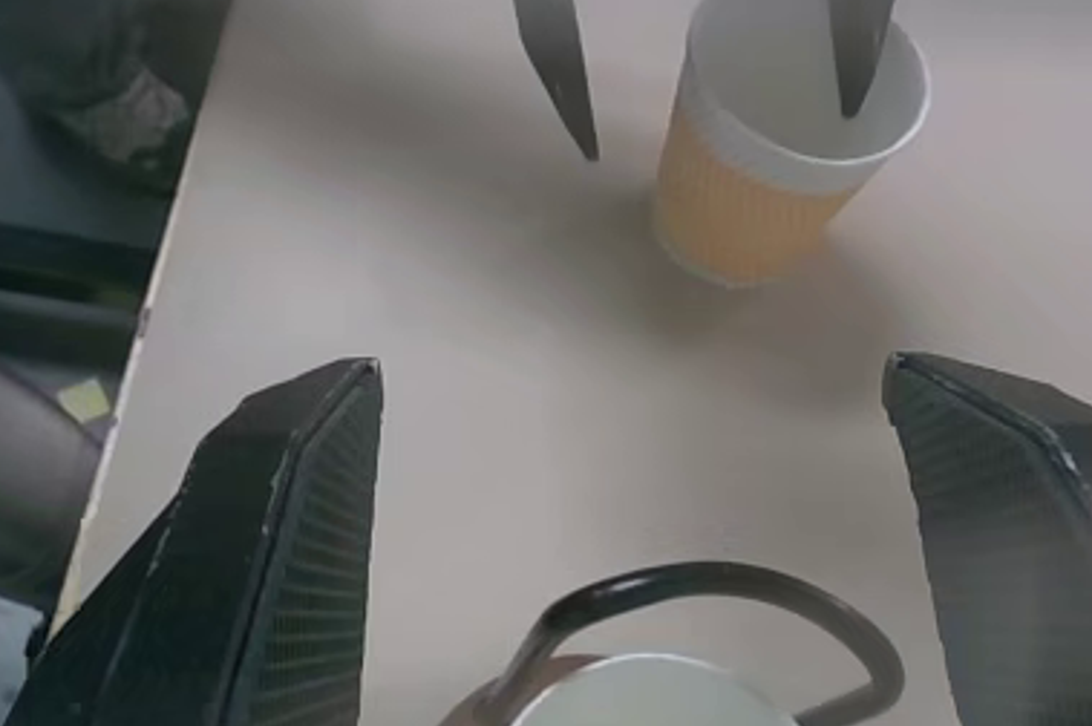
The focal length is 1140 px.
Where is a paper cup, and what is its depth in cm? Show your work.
Location: (762, 151)
Edge pixels: (686, 56), (847, 195)
Span in pixels = √((847 - 686)² + (195 - 56)²) = 213 px
True span ≈ 6.1 cm
Depth = focal length · true span / span in pixels = 1140 · 6.1 / 213 = 32.6 cm
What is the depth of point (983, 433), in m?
0.083
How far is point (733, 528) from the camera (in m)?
0.337
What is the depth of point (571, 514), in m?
0.334
